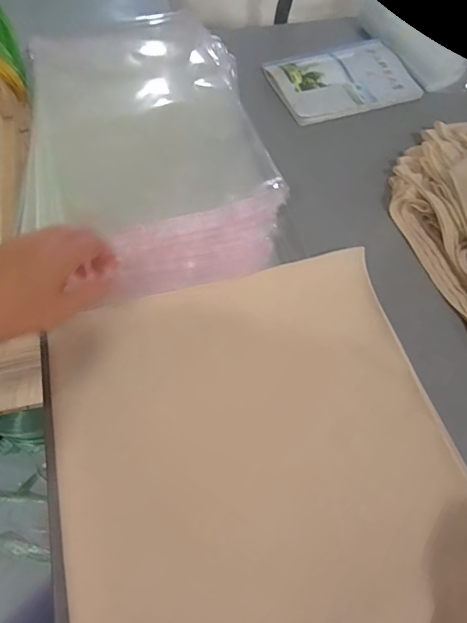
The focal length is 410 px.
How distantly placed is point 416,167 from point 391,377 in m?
0.285

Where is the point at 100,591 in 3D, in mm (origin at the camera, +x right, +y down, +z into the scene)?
(-101, 212, 314)

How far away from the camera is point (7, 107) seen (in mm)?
568

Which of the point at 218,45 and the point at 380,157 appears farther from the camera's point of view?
the point at 218,45

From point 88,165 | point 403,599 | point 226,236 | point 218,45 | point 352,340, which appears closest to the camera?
point 403,599

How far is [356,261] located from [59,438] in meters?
0.350

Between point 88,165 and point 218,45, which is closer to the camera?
point 88,165

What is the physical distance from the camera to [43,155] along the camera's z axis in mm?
533

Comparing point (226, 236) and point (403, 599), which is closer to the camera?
point (403, 599)

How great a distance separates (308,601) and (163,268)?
33.9 cm

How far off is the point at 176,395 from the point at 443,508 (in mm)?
251

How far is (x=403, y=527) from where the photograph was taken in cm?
34.9

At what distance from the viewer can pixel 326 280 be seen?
0.457m

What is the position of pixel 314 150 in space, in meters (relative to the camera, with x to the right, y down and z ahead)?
(0.113, -0.225, 0.579)

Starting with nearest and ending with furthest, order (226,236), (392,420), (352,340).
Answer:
1. (392,420)
2. (352,340)
3. (226,236)

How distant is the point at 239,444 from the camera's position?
38.4 centimetres

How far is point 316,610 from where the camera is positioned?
32.7 cm

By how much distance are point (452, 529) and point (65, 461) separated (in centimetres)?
33.1

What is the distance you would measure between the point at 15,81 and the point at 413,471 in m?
0.692

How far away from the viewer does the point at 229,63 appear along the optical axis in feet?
2.109

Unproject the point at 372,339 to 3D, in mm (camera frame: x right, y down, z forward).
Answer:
(146, 30, 436)

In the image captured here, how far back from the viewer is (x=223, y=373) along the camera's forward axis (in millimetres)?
412

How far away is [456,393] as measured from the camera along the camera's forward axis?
0.481 metres
